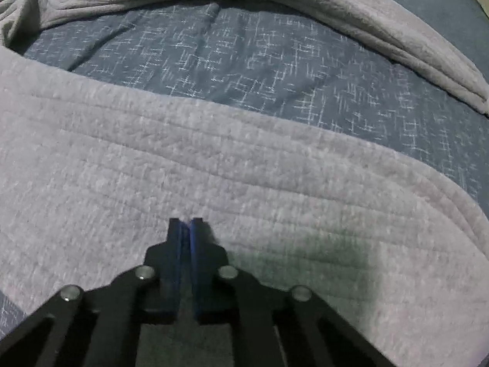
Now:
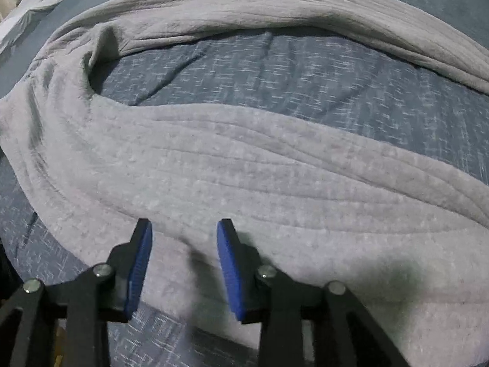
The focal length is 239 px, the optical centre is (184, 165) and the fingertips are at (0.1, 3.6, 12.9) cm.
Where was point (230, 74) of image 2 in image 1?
[160, 49]
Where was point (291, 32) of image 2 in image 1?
[244, 5]
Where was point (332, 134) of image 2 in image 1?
[293, 124]
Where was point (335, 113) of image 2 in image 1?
[293, 106]
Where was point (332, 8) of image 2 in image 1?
out of view
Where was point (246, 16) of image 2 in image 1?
out of view
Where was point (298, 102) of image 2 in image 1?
[245, 90]
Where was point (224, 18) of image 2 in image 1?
out of view
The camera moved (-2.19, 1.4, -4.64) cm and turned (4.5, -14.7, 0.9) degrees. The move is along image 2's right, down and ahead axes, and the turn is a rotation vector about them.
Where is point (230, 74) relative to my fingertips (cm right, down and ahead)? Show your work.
In image 1: (160, 49)
Lens distortion: too large to triangulate
Estimated depth ~ 22.2 cm
Right of the camera ~ 4.5 cm
Down from the camera ~ -9.1 cm
Offset = (right, down, depth) - fingertips = (4.5, -9.1, 22.2) - (0.1, 3.6, 12.9) = (4.4, -12.7, 9.3) cm
If I closed now, would that point be between the fingertips? no
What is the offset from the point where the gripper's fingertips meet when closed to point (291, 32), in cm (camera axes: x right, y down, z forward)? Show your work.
In image 1: (244, 5)
Lens distortion: too large to triangulate
Estimated depth ~ 21.8 cm
Right of the camera ~ 12.0 cm
Down from the camera ~ -14.9 cm
Offset = (right, down, depth) - fingertips = (12.0, -14.9, 21.8) - (0.1, 3.6, 12.9) = (11.9, -18.5, 8.9) cm
If I closed now, would that point be between the fingertips? no
